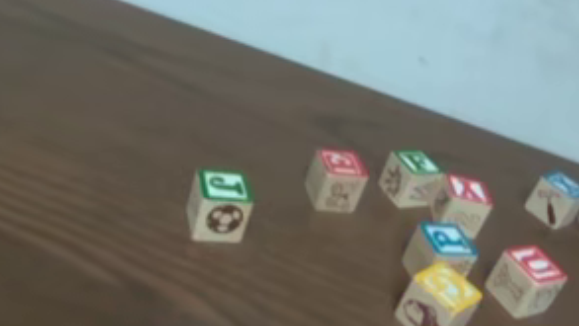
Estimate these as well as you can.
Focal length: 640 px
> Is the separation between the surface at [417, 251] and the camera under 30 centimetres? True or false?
false
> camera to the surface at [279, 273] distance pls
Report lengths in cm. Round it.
It's roughly 37 centimetres from the lens.
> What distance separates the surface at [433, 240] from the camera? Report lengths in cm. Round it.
Estimated at 39 centimetres.
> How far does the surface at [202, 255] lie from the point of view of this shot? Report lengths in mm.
The camera is 365 millimetres from the surface at [202, 255].
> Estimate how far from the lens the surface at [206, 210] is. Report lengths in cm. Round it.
Depth: 36 centimetres.
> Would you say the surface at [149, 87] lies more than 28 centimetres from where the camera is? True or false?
true
